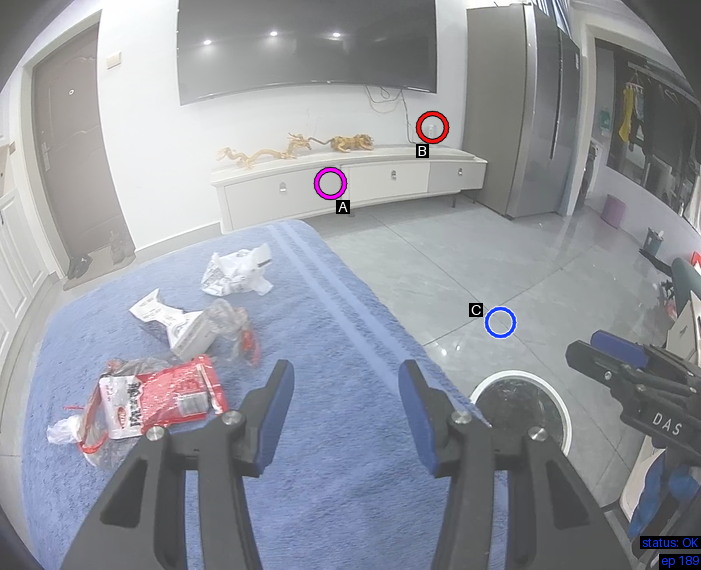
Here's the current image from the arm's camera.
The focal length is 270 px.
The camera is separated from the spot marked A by 1.30 meters.
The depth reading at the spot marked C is 0.93 meters.
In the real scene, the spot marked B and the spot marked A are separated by 0.96 meters, point to point.
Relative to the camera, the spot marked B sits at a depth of 1.57 meters.
